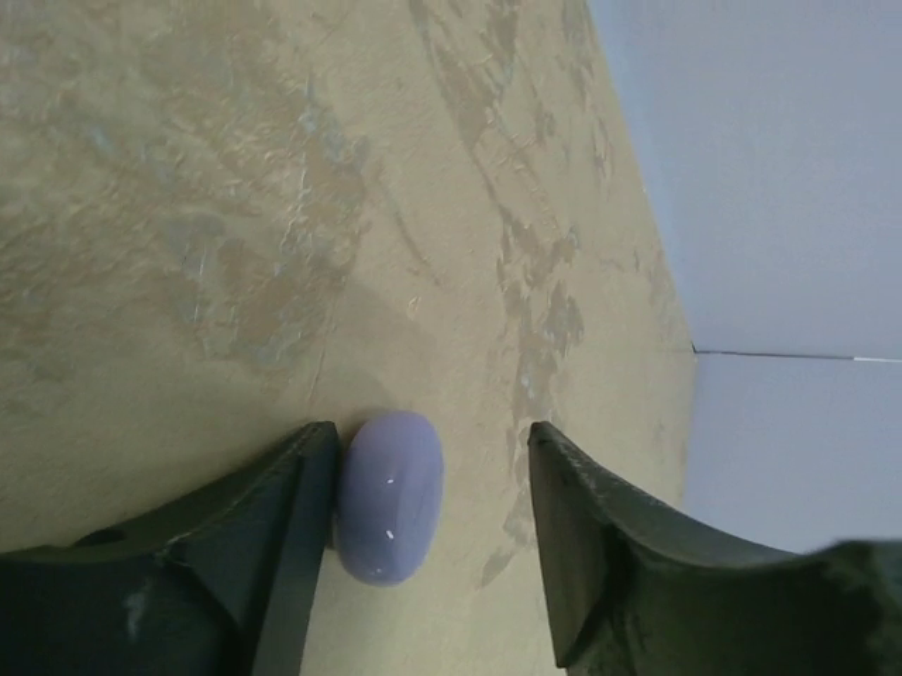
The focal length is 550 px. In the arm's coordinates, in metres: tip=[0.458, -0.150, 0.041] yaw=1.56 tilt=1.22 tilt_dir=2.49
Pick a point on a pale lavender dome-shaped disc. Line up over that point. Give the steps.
Pale lavender dome-shaped disc: pixel (392, 472)
Spot straight below the gripper: (405, 432)
Offset right in the picture ≈ -0.008 m
Offset up in the picture ≈ -0.010 m
Picture right, in the arm's axes = (cos(yaw), sin(yaw)) = (cos(1.56), sin(1.56)) = (0.011, 1.000)
Picture up, in the arm's axes = (-sin(yaw), cos(yaw)) = (-1.000, 0.011)
Move = offset right × picture right + offset up × picture up = -0.008 × (0.011, 1.000) + (-0.010) × (-1.000, 0.011) = (0.010, -0.008) m
Goal = tip + move = (0.458, -0.150) + (0.010, -0.008) = (0.468, -0.158) m
Distance to move = √(0.010² + (-0.008)²) = 0.013 m
Lined up before the move (within 0.02 m)? 0.013 < 0.02, so yes
